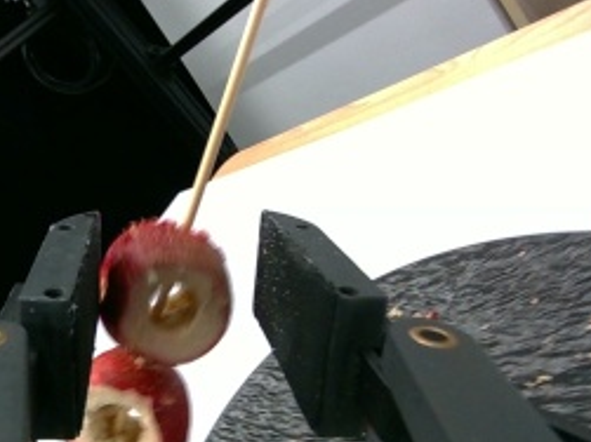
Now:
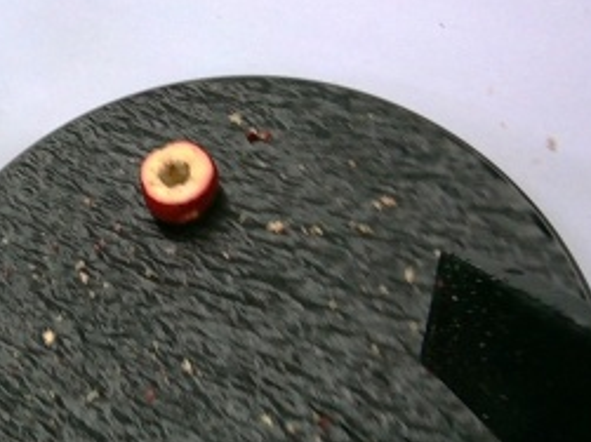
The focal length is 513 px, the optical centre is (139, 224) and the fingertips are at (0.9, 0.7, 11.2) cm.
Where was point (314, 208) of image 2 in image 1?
[524, 359]
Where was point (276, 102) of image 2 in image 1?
[424, 283]
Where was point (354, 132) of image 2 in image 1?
[517, 274]
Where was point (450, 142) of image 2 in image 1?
out of view
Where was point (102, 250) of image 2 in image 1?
out of view
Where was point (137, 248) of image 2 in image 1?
out of view
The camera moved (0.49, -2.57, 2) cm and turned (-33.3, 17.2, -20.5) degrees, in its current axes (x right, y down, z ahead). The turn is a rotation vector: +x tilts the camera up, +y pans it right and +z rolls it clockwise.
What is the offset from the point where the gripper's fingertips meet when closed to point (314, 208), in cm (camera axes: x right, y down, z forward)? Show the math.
Match in image 1: (524, 359)
Lens distortion: small
With the camera's turn undone = (524, 359) rotated by (33.3, -17.2, 20.5) degrees = (306, 141)
Disparity in y = 141 - 208 = -67 px
Pixels from centre = 141 - 224 = -83 px
Depth = (focal length * move down - pixels from centre * move ahead) / disparity = (513 * (-2.57) - (-83) * 2) / (-67) = (-1318.41 - (-166)) / (-67) = -1152.41 / (-67) = 17.2 cm
Right of the camera = (x - centre x) * depth / focal length = (314 - 139) * 17.2 / 513 = 5.9 cm
Down from the camera = (y - centre y) * depth / focal length = (208 - 224) * 17.2 / 513 = -0.5 cm
Offset = (right, down, depth) - fingertips = (5.9, -0.5, 17.2) - (0.9, 0.7, 11.2) = (5.0, -1.2, 6.0) cm
Is that point where the fingertips would close? no
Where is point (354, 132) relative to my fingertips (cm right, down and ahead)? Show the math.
Match in image 1: (517, 274)
Lens distortion: small
With the camera's turn undone = (517, 274) rotated by (33.3, -17.2, 20.5) degrees = (344, 74)
Disparity in y = 74 - 132 = -58 px
Pixels from centre = 74 - 224 = -150 px
Depth = (focal length * move down - pixels from centre * move ahead) / disparity = (513 * (-2.57) - (-150) * 2) / (-58) = (-1318.41 - (-300)) / (-58) = -1018.41 / (-58) = 17.6 cm
Right of the camera = (x - centre x) * depth / focal length = (354 - 139) * 17.6 / 513 = 7.4 cm
Down from the camera = (y - centre y) * depth / focal length = (132 - 224) * 17.6 / 513 = -3.2 cm
Offset = (right, down, depth) - fingertips = (7.4, -3.2, 17.6) - (0.9, 0.7, 11.2) = (6.5, -3.9, 6.4) cm
Is that point where the fingertips would close? no
